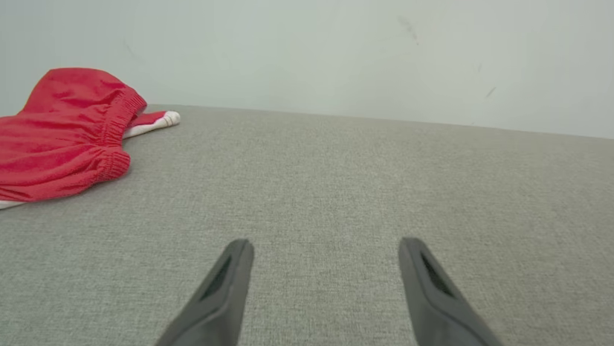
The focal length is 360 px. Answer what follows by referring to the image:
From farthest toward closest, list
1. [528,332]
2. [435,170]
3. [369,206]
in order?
[435,170]
[369,206]
[528,332]

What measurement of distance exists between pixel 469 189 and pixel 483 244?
0.222 feet

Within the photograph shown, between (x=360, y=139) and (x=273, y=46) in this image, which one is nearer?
(x=360, y=139)

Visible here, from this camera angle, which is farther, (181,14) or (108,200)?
(181,14)

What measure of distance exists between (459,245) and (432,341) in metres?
0.172

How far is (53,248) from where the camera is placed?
22.3 centimetres

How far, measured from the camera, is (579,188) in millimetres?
307

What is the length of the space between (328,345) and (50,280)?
0.162 metres

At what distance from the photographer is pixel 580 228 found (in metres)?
0.254

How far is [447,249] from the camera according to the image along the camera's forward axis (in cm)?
22.9

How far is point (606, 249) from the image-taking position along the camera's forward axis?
0.237 m

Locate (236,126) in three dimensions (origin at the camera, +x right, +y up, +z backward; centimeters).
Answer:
(-7.3, 4.7, -38.9)

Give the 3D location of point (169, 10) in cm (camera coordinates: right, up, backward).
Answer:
(-20.2, 23.6, -56.8)

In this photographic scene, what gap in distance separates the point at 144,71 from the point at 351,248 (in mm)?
522

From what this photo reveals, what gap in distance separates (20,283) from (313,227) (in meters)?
0.175

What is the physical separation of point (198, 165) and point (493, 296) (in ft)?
0.782

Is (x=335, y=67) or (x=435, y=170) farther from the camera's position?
(x=335, y=67)

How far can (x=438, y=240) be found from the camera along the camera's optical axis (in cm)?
23.5

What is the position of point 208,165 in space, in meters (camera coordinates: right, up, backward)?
(-0.082, 0.005, -0.308)

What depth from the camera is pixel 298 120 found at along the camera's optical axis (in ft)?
1.360

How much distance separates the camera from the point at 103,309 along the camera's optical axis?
7.30 inches

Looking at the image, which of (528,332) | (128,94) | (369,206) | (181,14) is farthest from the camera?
(181,14)

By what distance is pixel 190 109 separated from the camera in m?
0.437
